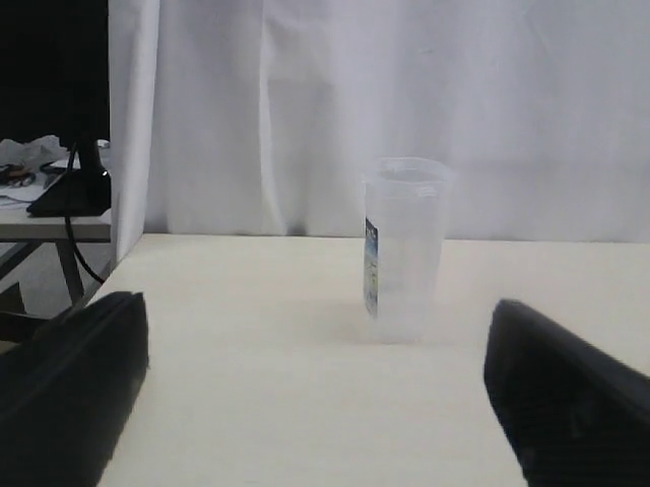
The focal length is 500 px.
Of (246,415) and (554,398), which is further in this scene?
(246,415)

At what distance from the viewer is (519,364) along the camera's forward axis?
9.3 centimetres

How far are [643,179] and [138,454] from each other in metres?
0.681

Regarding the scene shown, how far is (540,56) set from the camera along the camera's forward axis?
61.9 centimetres

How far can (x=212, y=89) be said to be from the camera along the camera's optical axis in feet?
2.041

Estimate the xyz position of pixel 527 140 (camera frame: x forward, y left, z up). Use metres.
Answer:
(0.659, -0.268, 0.105)

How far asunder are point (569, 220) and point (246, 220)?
17.69 inches

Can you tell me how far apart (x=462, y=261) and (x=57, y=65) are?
0.637m

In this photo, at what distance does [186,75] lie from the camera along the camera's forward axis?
616mm

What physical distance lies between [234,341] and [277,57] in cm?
33.9

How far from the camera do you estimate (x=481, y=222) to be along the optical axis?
704 mm

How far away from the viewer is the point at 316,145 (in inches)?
25.62

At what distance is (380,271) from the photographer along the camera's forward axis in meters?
0.458

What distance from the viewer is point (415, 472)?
350 millimetres

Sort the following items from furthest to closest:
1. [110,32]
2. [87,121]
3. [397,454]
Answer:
[87,121]
[110,32]
[397,454]

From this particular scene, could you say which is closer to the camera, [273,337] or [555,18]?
[273,337]

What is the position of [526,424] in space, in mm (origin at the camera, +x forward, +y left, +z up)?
(90, -36, -36)

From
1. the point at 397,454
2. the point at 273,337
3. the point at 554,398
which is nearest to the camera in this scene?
the point at 554,398

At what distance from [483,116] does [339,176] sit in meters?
0.200

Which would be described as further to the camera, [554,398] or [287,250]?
[287,250]

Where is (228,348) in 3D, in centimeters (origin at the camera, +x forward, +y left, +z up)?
(47.4, 9.0, -12.1)

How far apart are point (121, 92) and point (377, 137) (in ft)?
1.045

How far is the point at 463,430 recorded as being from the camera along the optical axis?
15.19 inches
